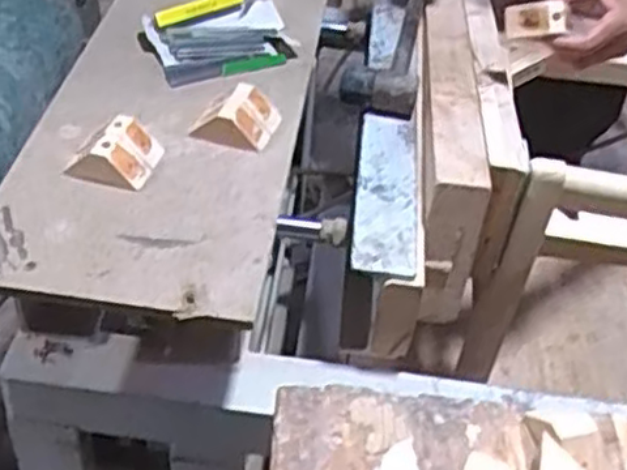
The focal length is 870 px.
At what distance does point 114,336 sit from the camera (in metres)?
0.88

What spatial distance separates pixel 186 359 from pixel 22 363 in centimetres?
16.0

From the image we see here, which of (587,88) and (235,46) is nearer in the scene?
(235,46)

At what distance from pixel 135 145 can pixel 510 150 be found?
0.38m

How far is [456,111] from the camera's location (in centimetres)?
95.1

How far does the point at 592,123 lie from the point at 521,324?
36.3 centimetres

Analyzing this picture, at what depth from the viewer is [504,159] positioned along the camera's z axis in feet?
2.89

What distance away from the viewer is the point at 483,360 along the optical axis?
3.385 ft

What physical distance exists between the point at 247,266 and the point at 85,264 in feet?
0.47

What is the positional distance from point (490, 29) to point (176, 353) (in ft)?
1.97

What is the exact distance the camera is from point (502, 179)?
2.898 feet

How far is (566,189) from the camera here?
87.7 cm

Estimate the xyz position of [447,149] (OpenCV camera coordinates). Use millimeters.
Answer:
(135, -86, 883)

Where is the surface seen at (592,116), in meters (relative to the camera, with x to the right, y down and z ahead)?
(0.461, -0.196, 1.460)

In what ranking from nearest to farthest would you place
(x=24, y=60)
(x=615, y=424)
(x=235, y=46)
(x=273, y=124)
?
(x=615, y=424)
(x=273, y=124)
(x=235, y=46)
(x=24, y=60)

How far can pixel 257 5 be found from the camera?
1084 millimetres

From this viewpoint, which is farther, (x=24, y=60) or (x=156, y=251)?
(x=24, y=60)

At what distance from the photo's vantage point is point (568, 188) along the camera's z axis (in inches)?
34.42

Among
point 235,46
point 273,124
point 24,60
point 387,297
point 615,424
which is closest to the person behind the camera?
point 615,424

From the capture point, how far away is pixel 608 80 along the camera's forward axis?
4.472 feet

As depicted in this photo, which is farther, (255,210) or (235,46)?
(235,46)

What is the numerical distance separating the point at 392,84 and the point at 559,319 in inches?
24.54

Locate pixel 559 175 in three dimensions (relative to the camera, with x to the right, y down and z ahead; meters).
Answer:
(0.241, -0.058, 0.864)
